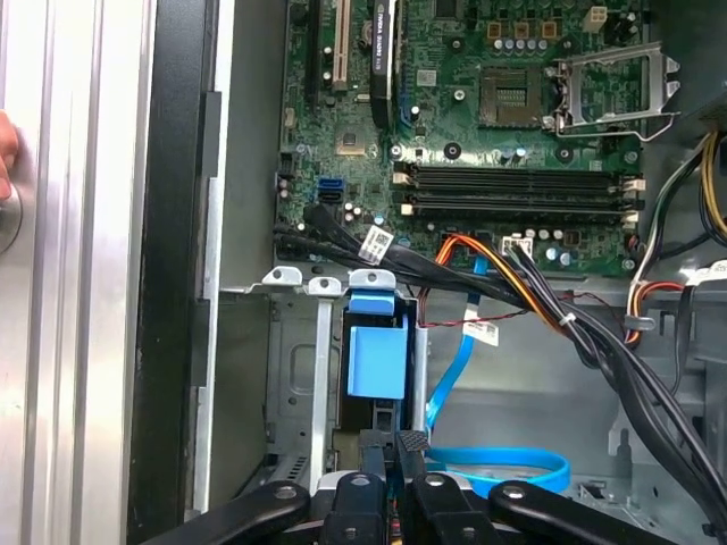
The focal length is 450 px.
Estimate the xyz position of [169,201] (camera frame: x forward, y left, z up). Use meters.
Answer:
(0.159, 0.067, 0.027)

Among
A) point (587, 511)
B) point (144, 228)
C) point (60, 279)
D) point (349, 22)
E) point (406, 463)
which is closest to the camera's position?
point (587, 511)

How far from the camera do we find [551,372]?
317 mm

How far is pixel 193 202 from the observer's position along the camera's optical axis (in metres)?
0.159

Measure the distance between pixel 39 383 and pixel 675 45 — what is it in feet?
1.653

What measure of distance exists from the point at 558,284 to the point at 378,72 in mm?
182

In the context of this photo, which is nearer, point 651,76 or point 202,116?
point 202,116

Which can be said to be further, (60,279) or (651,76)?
(60,279)

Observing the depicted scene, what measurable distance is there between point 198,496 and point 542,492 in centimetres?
11.9

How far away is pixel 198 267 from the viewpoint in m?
0.161

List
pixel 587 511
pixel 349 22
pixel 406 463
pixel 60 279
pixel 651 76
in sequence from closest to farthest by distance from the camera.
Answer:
1. pixel 587 511
2. pixel 406 463
3. pixel 651 76
4. pixel 349 22
5. pixel 60 279

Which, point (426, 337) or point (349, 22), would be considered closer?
point (426, 337)

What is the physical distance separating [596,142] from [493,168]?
72 millimetres

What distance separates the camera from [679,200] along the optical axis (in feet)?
0.985

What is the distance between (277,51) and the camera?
0.991ft

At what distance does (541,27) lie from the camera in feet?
0.996

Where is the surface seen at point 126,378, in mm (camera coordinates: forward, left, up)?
(342, 179, -77)

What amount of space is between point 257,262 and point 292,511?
7.63 inches

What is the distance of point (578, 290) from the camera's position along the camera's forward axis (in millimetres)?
306

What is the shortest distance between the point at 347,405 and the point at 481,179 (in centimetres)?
19.0

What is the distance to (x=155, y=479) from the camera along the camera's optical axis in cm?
15.6

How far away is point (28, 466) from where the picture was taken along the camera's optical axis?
1.134 feet

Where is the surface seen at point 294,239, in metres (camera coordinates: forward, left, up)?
(0.267, 0.039, 0.023)
